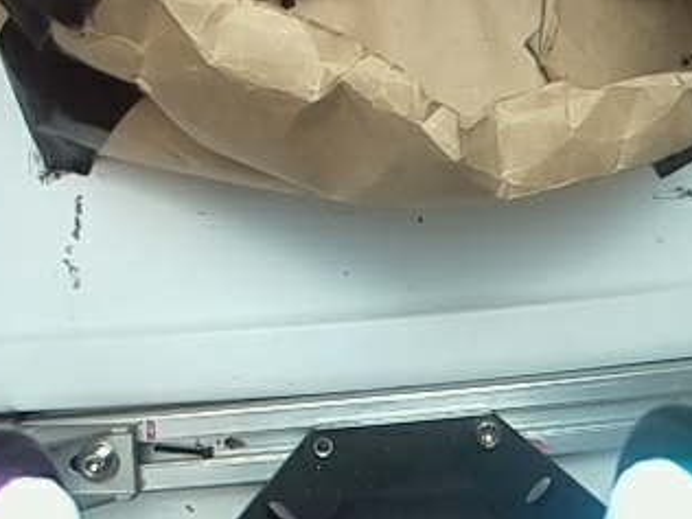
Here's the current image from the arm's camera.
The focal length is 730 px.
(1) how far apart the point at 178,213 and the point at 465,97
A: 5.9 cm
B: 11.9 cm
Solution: B: 11.9 cm
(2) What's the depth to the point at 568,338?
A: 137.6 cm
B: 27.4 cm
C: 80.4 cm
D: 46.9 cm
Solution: B: 27.4 cm
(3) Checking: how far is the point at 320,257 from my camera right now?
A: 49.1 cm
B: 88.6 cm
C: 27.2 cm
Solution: C: 27.2 cm
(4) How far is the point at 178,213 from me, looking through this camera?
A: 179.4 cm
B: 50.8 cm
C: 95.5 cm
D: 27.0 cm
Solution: D: 27.0 cm
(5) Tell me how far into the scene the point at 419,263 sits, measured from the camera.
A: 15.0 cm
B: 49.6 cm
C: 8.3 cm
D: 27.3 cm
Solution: D: 27.3 cm
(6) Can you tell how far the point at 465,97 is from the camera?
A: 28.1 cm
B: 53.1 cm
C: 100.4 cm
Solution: A: 28.1 cm
